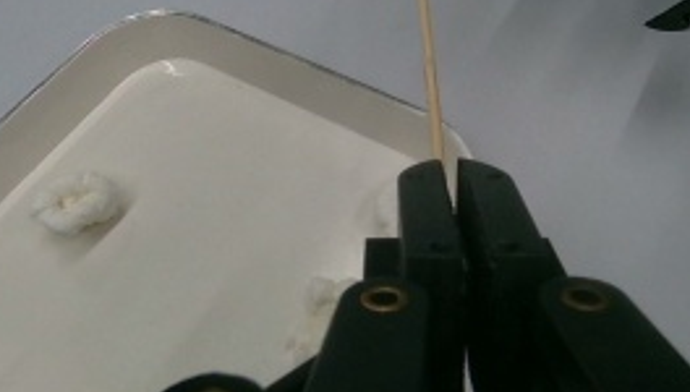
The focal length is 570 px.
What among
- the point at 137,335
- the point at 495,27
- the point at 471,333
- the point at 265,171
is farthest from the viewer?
the point at 495,27

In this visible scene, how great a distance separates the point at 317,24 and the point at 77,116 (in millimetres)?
95

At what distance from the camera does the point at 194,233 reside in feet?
0.607

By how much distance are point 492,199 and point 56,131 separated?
17.4cm

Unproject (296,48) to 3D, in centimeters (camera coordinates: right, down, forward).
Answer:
(-1.8, -5.8, 22.1)

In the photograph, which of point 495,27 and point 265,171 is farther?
point 495,27

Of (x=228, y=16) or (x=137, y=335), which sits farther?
(x=228, y=16)

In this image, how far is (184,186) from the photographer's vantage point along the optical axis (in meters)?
0.194

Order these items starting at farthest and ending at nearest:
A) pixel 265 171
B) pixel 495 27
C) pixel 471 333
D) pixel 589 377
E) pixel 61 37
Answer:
1. pixel 61 37
2. pixel 495 27
3. pixel 265 171
4. pixel 471 333
5. pixel 589 377

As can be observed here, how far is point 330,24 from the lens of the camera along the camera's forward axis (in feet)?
0.740

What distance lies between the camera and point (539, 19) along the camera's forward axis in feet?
0.706

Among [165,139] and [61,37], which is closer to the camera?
[165,139]

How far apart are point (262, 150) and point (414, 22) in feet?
0.265

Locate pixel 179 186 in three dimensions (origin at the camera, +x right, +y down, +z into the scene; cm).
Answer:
(-5.5, -0.3, 19.4)

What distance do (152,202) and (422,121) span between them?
0.303 feet

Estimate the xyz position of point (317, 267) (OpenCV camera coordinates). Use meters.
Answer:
(-0.008, 0.022, 0.174)

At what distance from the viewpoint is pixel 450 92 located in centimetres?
20.3

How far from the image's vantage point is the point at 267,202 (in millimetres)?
187

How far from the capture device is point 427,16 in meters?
0.216

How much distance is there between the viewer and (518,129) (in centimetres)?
19.3

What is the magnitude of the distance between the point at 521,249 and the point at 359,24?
17.0 centimetres

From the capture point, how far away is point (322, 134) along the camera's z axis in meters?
0.197

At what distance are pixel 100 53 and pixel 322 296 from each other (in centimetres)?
12.2
